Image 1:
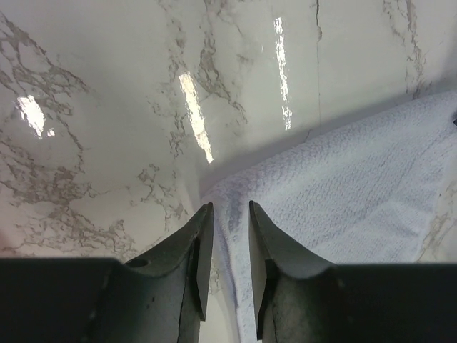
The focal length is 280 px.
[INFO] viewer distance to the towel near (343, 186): 22.1cm
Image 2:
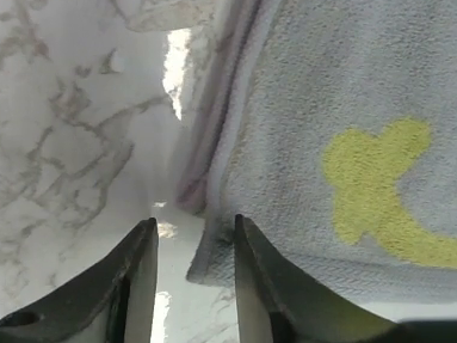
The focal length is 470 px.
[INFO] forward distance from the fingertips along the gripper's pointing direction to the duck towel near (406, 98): 3.8cm
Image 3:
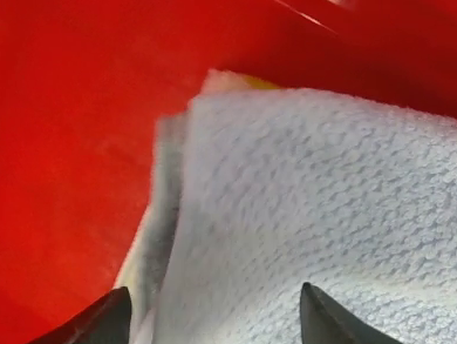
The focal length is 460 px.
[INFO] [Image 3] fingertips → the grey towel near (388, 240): 5.9cm
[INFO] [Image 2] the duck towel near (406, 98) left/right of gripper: right
